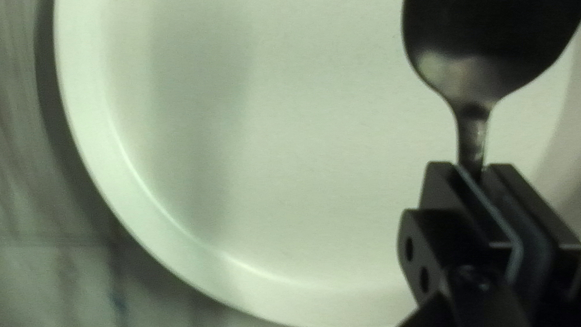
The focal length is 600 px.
### the spoon @ (507, 3) or the plate @ (323, 132) nearer to camera
Answer in a sentence.
Comparing the spoon @ (507, 3) with the plate @ (323, 132), the nearer to the camera is the spoon.

### the surface at (252, 1) or the surface at (550, 234) nearer to camera
Answer in a sentence.
Comparing the surface at (252, 1) with the surface at (550, 234), the nearer to the camera is the surface at (550, 234).

### the surface at (512, 1) or the surface at (188, 131) nearer to camera
Answer in a sentence.
Comparing the surface at (512, 1) with the surface at (188, 131), the nearer to the camera is the surface at (512, 1).

